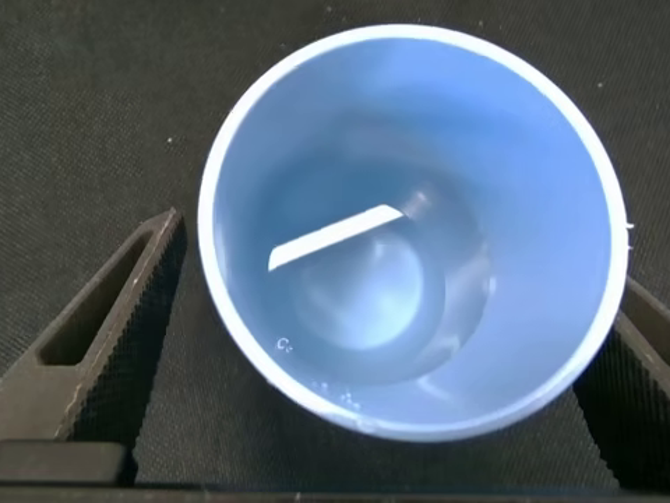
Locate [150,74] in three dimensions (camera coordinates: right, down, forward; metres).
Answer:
(-0.084, -0.080, 0.199)

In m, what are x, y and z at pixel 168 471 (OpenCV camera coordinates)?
(-0.060, 0.080, 0.159)

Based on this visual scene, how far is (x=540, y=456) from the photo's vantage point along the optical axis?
0.551 feet

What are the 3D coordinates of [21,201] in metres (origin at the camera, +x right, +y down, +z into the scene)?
(-0.131, -0.021, 0.181)

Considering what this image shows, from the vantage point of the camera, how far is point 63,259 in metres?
0.18

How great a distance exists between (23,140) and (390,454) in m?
0.20

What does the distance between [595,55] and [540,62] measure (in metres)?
0.03

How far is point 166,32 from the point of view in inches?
8.05

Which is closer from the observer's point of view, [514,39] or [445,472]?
[445,472]

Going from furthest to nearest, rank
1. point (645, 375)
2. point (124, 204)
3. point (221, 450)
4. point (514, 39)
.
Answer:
point (514, 39)
point (124, 204)
point (221, 450)
point (645, 375)

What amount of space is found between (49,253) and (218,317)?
7.4 cm

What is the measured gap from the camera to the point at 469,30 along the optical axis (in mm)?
210

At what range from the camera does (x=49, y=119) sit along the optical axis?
0.19 meters

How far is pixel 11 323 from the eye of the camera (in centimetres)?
16.9

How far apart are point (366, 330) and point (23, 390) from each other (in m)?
0.10

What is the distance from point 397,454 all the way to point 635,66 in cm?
20.0

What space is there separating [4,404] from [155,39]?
17.3cm

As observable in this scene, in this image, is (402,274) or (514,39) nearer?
(402,274)

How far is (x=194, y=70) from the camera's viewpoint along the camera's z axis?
0.20 metres

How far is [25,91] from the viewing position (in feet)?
0.63

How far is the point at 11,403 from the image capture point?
0.292ft

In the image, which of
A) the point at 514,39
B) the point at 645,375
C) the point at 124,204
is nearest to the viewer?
the point at 645,375

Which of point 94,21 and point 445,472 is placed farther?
point 94,21
